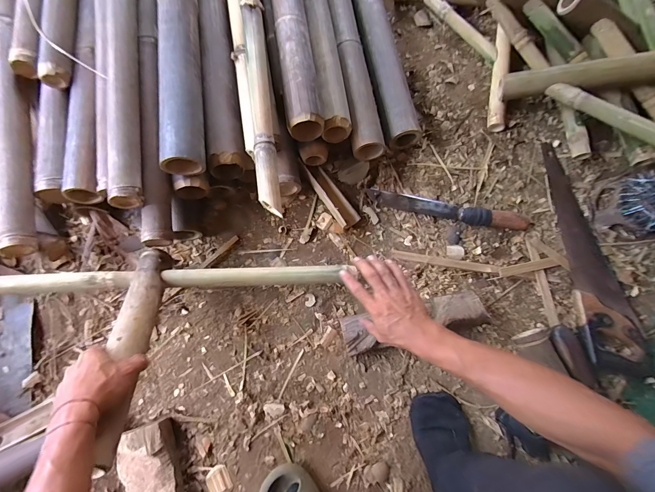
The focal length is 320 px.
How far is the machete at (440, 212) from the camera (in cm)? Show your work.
Edges: (371, 199), (532, 225)
Real size across the view ≈ 36.2 cm
Size in pixels = √((532 − 371)² + (225 − 199)²) = 163 px
Depth = focal length × real size / size in pixels = 320 × 36.2 / 163 = 71.1 cm
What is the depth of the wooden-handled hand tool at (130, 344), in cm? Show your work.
Edges: (161, 250), (95, 467)
Real size across the view ≈ 34.6 cm
Size in pixels = √((161 − 95)² + (467 − 250)²) = 227 px
Depth = focal length × real size / size in pixels = 320 × 34.6 / 227 = 48.8 cm
